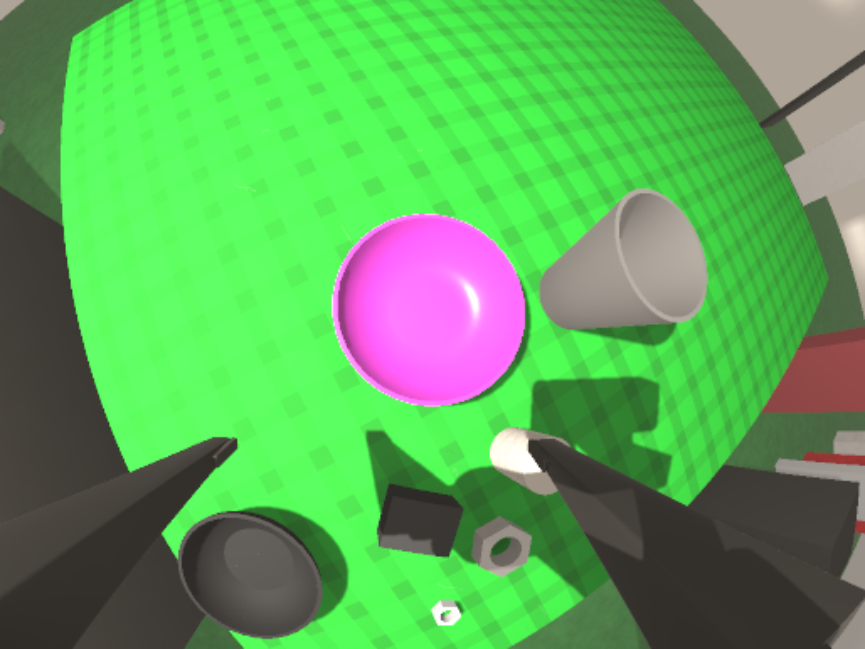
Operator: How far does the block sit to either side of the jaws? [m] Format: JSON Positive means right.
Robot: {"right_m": 0.016}
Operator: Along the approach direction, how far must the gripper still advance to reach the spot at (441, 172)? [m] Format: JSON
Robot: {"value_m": 0.184}
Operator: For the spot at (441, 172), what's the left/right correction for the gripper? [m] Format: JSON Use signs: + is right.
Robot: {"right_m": 0.038}
